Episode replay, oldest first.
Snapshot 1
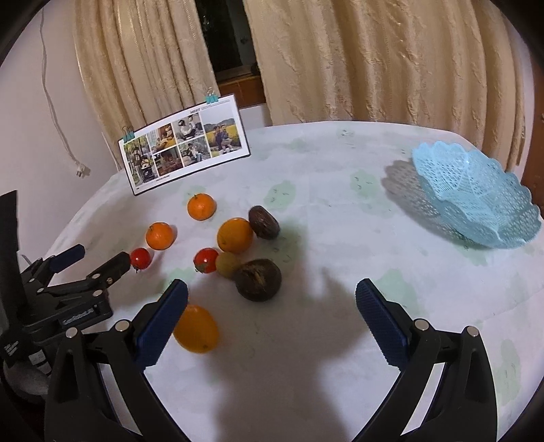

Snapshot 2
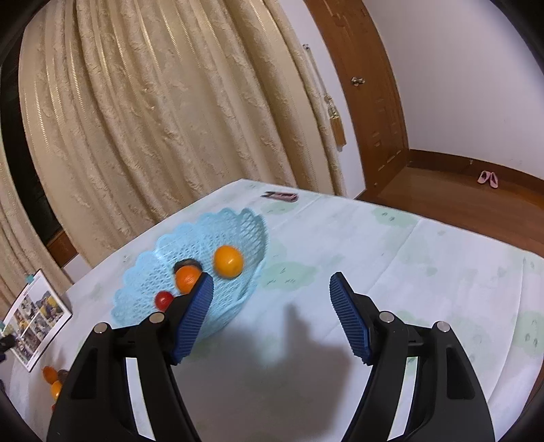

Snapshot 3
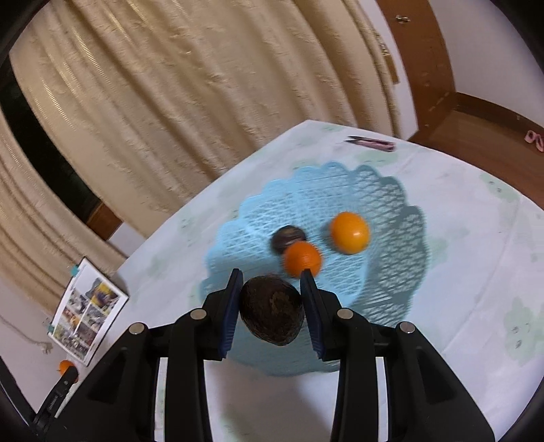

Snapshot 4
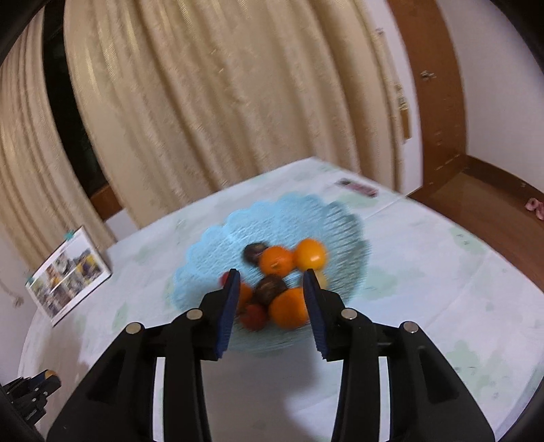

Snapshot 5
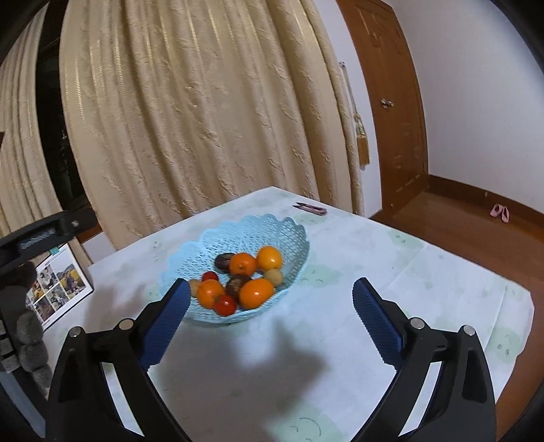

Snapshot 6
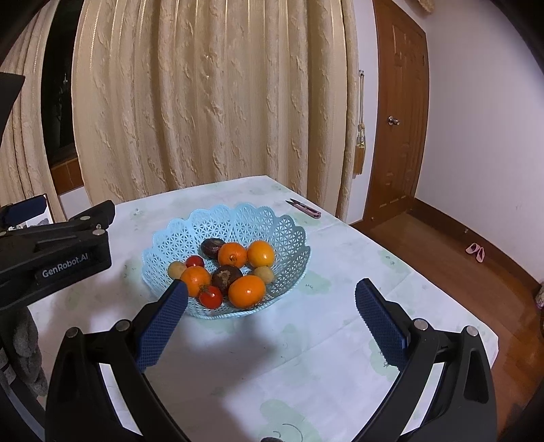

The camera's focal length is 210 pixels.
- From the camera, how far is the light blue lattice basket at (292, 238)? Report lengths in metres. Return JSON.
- {"result_m": 0.291}
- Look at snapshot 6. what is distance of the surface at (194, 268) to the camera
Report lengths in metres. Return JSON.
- {"result_m": 0.238}
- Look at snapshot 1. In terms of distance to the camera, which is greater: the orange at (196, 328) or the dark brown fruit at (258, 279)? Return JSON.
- {"result": "dark brown fruit"}
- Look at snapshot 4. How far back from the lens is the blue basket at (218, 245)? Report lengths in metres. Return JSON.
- {"result_m": 0.286}
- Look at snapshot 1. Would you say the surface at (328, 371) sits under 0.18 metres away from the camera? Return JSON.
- {"result": true}
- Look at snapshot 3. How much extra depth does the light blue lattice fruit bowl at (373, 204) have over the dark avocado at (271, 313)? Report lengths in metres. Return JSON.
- {"result_m": 0.092}
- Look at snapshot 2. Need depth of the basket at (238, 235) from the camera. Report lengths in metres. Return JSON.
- {"result_m": 0.279}
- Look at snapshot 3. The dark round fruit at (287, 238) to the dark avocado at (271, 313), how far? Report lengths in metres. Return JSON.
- {"result_m": 0.127}
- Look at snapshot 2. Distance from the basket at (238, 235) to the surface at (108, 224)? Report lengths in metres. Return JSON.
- {"result_m": 0.597}
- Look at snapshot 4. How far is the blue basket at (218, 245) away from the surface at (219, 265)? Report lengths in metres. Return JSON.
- {"result_m": 0.029}
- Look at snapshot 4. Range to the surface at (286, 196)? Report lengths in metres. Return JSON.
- {"result_m": 0.293}
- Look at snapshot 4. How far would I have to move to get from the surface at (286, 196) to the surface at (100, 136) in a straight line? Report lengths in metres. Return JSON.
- {"result_m": 0.659}
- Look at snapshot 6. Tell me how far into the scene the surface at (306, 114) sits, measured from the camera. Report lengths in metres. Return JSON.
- {"result_m": 0.772}
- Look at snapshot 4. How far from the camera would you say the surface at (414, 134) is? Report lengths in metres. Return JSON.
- {"result_m": 0.999}
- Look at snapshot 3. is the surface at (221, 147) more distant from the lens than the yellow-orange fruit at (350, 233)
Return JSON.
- {"result": true}
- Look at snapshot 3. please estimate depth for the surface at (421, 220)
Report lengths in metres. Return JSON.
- {"result_m": 0.125}
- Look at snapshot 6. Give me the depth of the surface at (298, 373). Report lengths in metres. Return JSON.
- {"result_m": 0.161}
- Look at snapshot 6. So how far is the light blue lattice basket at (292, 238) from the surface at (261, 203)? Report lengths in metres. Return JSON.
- {"result_m": 0.200}
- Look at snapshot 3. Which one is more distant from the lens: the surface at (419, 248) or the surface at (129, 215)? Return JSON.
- {"result": "surface at (129, 215)"}
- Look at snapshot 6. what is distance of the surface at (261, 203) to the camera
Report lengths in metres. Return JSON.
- {"result_m": 0.473}
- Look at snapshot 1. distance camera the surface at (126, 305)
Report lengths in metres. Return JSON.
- {"result_m": 0.190}
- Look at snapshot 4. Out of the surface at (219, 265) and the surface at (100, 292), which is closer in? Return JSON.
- {"result": "surface at (219, 265)"}
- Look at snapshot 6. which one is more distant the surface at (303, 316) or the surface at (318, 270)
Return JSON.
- {"result": "surface at (318, 270)"}
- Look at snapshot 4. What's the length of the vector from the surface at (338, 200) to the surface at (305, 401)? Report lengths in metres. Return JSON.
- {"result_m": 0.304}
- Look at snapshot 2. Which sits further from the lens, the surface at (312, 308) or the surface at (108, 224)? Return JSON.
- {"result": "surface at (108, 224)"}
